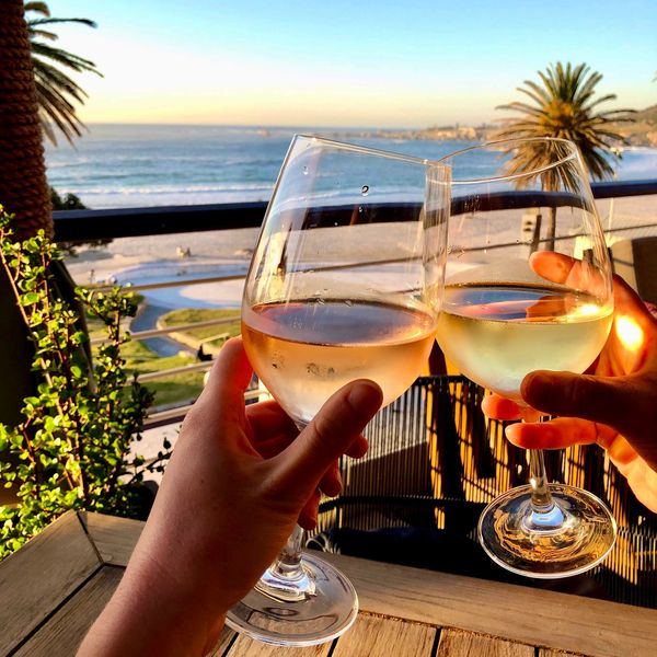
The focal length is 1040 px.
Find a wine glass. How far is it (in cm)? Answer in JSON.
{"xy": [336, 329], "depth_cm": 45.9}
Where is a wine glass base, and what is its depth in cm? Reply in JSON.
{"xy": [548, 532], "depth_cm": 57.0}
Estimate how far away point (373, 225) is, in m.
0.47
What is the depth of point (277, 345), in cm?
46.0
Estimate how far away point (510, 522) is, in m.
0.58
